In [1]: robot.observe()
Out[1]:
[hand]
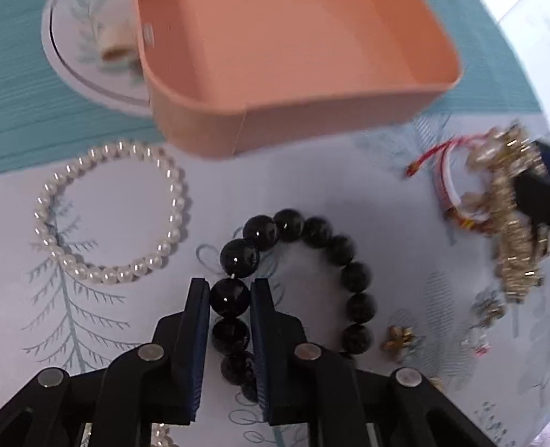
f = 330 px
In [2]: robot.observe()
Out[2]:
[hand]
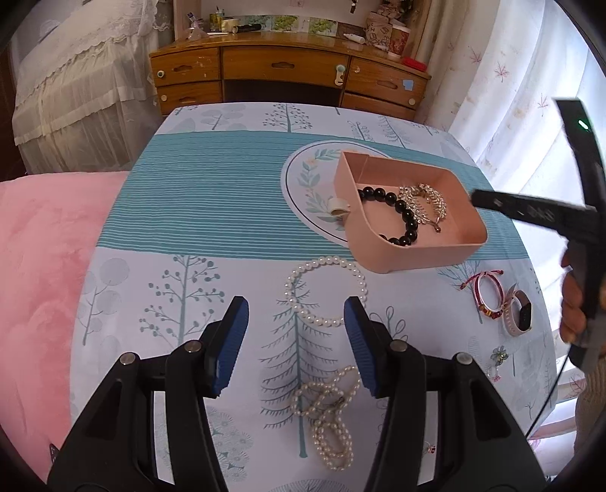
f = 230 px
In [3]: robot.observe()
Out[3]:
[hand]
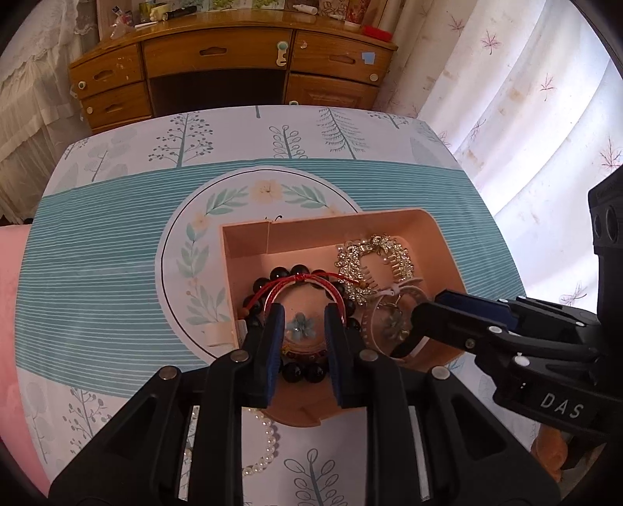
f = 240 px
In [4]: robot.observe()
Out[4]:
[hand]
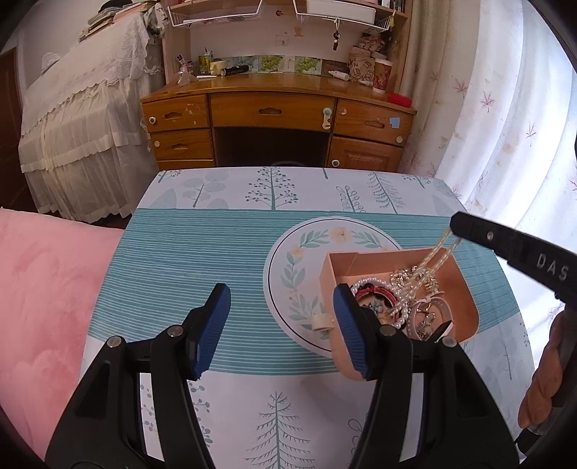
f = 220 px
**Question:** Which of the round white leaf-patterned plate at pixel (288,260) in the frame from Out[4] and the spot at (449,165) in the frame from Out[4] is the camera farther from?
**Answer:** I think the spot at (449,165) in the frame from Out[4].

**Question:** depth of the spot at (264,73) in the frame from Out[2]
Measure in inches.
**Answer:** About 29.3 in.

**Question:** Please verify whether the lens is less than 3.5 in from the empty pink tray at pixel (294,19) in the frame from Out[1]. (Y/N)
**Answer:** N.

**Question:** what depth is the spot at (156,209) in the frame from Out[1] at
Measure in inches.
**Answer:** Around 5.9 in.

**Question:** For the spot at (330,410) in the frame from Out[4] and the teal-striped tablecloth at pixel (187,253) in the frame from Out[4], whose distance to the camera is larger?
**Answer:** The teal-striped tablecloth at pixel (187,253) in the frame from Out[4] is further.

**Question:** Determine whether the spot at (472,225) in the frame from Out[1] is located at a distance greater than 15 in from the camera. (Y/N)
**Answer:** N.

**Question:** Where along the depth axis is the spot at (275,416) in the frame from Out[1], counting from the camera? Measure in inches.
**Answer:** About 2.7 in.

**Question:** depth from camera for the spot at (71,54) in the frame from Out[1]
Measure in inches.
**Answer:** It's about 6.0 in away.

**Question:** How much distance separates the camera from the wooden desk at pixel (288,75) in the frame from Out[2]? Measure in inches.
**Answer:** I'd say 29.6 in.

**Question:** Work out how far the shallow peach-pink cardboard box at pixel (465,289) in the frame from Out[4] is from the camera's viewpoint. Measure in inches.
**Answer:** Somewhere near 7.7 in.

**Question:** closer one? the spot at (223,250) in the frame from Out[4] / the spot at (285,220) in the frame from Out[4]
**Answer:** It's the spot at (223,250) in the frame from Out[4].

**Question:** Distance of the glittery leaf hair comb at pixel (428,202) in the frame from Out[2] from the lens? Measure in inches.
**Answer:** Around 11.3 in.

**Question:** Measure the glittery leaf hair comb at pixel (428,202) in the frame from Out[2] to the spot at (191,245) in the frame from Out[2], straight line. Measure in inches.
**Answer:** Straight line: 12.0 in.

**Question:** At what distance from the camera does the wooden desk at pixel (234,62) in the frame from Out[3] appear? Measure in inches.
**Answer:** The wooden desk at pixel (234,62) in the frame from Out[3] sits about 22.7 in away.

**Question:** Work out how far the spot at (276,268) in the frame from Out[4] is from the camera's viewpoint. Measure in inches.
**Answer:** Around 10.5 in.

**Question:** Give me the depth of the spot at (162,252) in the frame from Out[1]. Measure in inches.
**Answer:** It's about 5.7 in away.

